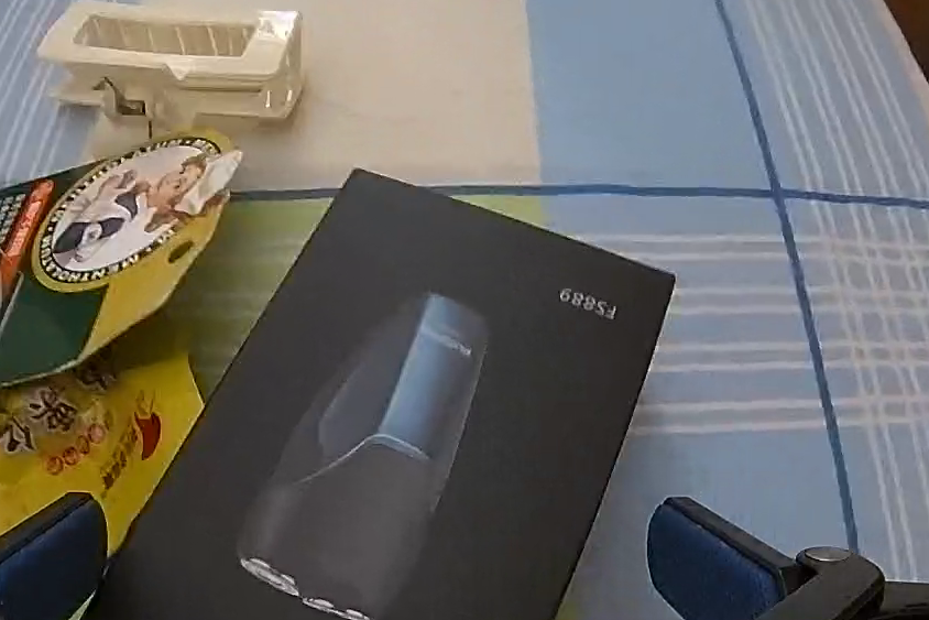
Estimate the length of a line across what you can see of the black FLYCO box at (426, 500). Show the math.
Actual span ~ 7.8 cm
Endpoints: (206, 410), (574, 561)
Span in the image = sqrt((574 - 206)**2 + (561 - 410)**2) = 398 px
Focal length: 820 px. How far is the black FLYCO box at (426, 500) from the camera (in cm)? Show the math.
Depth = focal length * actual span / span in the image = 820 * 7.8 / 398 = 16.1 cm
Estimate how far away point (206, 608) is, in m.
0.14
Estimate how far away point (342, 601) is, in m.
0.14
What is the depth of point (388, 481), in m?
0.15
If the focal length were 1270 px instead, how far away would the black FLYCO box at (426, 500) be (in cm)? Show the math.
Depth = focal length * actual span / span in the image = 1270 * 7.8 / 398 = 24.9 cm
